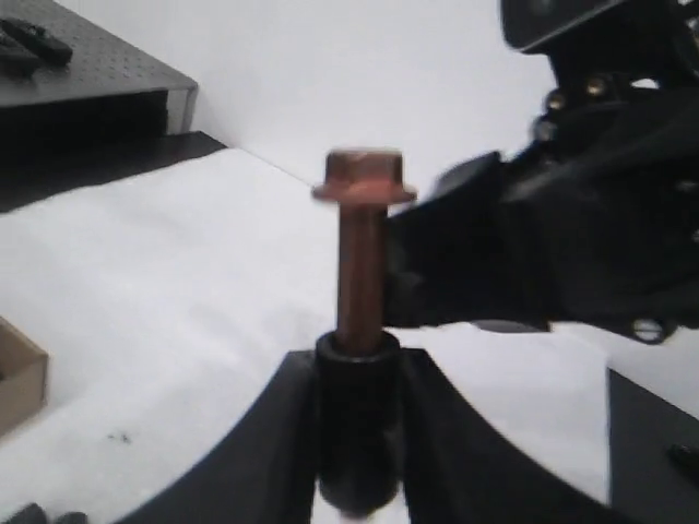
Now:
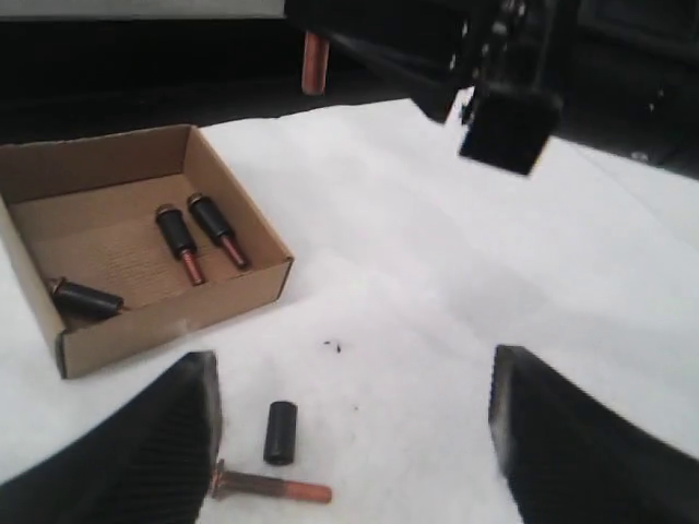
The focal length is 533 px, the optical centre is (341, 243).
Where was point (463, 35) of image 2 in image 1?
moved
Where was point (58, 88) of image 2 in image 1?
out of view
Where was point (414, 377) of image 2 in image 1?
hidden
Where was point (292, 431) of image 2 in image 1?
out of view
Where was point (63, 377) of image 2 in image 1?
out of view
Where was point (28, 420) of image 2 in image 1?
out of view
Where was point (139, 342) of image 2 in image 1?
out of view
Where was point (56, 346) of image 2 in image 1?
out of view
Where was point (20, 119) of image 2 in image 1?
out of view
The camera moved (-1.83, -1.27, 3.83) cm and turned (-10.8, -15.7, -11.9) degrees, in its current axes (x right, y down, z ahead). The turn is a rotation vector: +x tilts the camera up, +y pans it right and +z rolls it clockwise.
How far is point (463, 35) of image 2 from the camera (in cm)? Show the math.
Match in image 1: it moved, so can't triangulate
Depth: about 20.0 cm
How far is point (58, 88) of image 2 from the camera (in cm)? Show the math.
Match in image 1: out of view, so can't triangulate
Depth: about 47.9 cm
